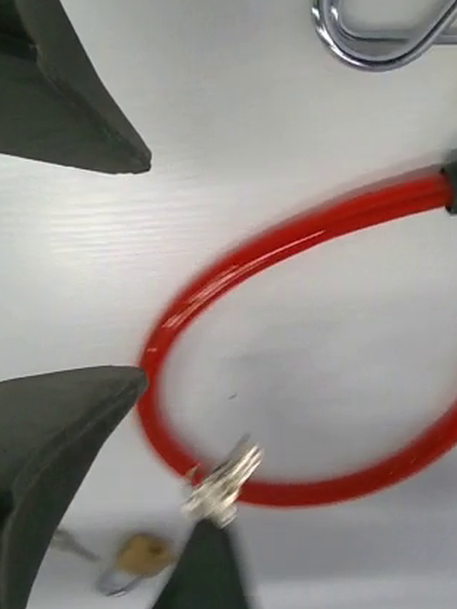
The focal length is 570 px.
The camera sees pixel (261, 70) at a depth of 199 millimetres.
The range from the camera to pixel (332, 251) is 243 millimetres.
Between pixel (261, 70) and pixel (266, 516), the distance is 258 millimetres.
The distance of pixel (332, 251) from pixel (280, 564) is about 235 millimetres.
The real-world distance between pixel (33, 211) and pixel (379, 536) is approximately 283 millimetres.
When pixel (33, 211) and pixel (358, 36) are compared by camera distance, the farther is pixel (33, 211).
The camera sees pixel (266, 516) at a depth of 349 millimetres.
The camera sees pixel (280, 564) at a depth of 379 millimetres.
